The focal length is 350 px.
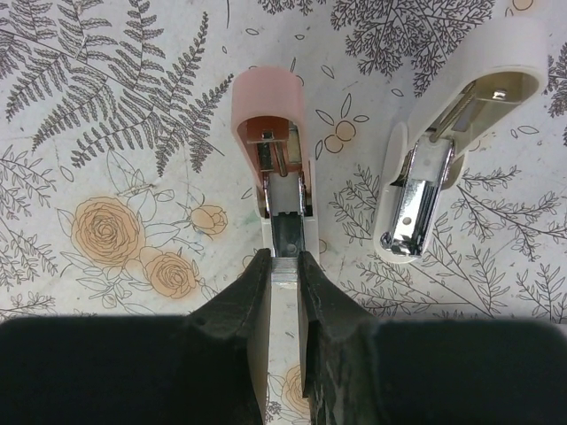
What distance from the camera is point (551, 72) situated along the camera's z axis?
15.0 cm

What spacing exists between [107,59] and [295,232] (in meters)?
0.120

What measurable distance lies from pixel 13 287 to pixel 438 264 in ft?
0.777

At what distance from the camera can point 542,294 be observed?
0.176 metres

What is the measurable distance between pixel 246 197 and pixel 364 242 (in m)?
0.064

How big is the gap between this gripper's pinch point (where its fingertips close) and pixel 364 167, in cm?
5.9

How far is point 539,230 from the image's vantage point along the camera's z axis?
16.8cm

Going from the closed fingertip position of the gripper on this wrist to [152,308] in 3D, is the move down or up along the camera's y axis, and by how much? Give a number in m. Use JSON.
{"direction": "down", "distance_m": 0.033}

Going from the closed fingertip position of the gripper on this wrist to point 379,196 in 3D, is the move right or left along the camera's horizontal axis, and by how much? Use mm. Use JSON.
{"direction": "right", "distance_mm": 45}

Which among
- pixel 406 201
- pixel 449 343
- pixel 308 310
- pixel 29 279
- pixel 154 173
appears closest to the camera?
pixel 449 343

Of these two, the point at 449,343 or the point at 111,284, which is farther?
the point at 111,284

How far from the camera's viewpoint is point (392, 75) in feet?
0.508

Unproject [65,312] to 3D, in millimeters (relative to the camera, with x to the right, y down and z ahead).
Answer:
(-129, 56, 199)

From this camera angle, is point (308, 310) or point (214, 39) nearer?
point (308, 310)

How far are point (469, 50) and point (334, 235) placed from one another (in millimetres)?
102

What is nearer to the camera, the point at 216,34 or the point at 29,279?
the point at 216,34

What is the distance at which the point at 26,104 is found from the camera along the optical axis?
17.0 centimetres

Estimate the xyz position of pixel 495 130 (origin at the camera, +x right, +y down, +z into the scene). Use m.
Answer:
(0.096, -0.039, 0.158)

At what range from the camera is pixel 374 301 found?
0.604 feet

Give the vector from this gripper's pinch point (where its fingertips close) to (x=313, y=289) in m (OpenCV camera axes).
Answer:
(0.008, 0.002, -0.051)

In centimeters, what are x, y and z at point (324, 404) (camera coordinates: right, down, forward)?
(0.7, 3.6, 6.6)

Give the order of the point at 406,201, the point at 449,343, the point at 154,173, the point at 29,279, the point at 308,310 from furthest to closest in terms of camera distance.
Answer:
the point at 29,279
the point at 154,173
the point at 406,201
the point at 308,310
the point at 449,343

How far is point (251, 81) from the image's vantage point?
0.098 meters

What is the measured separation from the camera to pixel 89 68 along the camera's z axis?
16.3 centimetres

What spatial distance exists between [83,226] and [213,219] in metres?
0.072

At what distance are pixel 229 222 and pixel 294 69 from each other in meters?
0.080

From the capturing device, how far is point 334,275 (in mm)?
182
